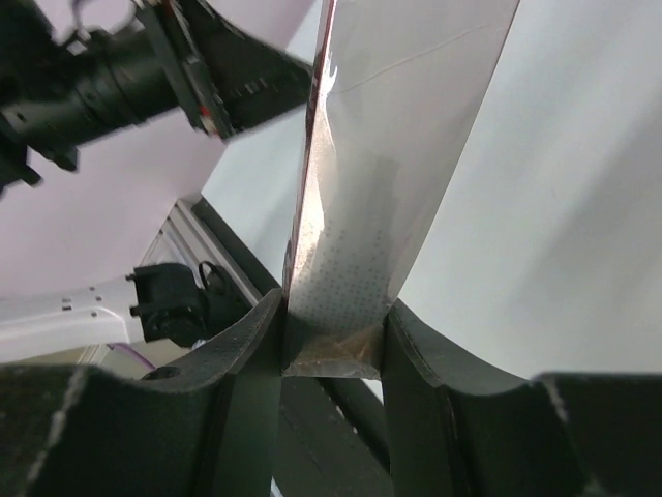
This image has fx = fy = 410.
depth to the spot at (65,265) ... 0.702 metres.
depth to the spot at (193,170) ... 0.748 metres.
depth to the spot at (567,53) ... 0.379 metres.
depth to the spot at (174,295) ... 0.455 metres.
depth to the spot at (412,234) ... 0.116 metres.
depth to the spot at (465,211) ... 0.400 metres.
